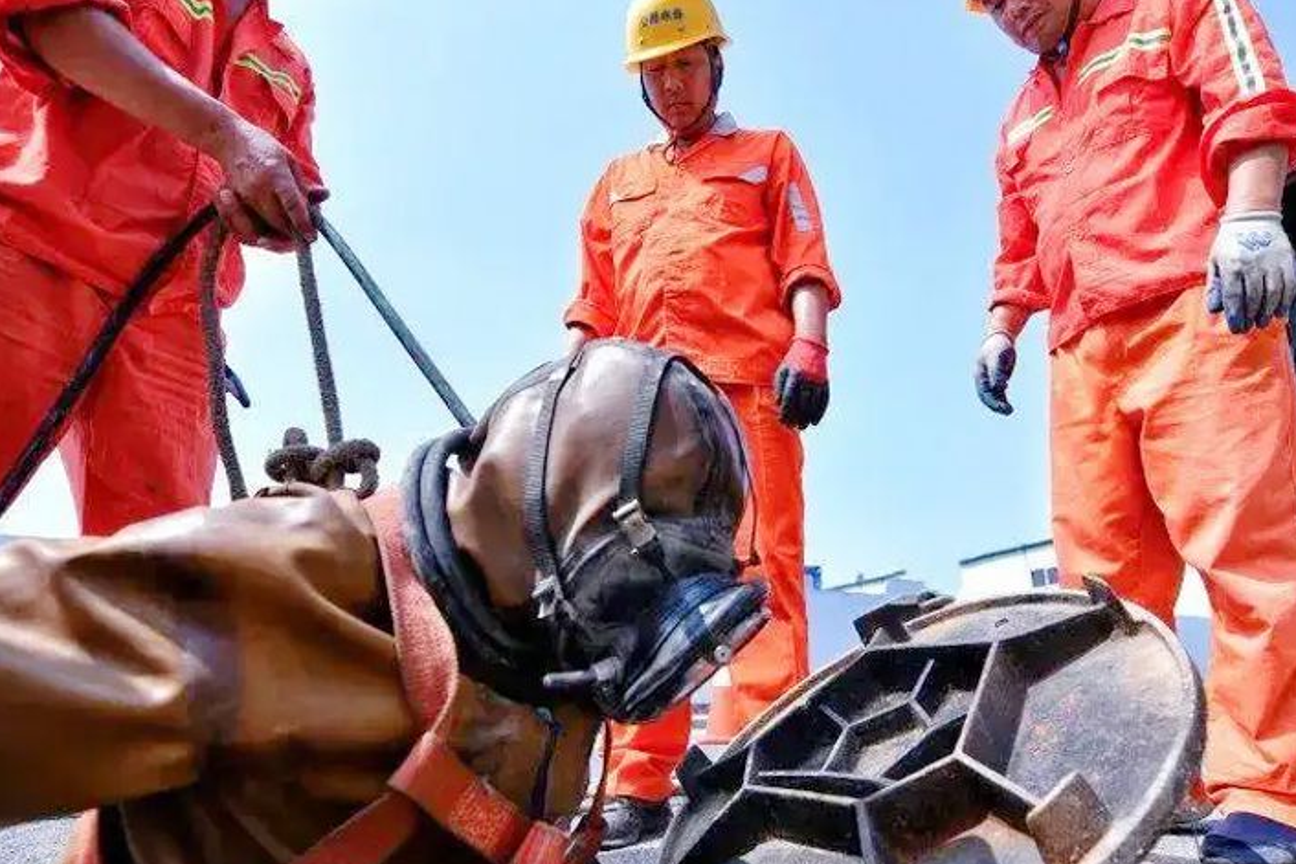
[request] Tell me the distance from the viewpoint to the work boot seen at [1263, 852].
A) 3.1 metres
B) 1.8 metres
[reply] B
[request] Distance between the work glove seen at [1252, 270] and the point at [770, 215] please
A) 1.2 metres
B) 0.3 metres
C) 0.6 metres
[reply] A
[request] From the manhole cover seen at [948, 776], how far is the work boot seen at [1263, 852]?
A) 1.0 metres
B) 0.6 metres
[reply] B
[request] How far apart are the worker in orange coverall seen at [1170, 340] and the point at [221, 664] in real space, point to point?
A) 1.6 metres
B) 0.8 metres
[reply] A
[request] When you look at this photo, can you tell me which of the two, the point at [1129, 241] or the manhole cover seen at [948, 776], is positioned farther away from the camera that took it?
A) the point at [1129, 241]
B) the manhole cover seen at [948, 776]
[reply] A
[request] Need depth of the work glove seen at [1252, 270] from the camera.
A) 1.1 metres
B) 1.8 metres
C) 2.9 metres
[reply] B
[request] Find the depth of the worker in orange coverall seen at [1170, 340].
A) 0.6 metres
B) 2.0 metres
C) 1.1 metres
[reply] B
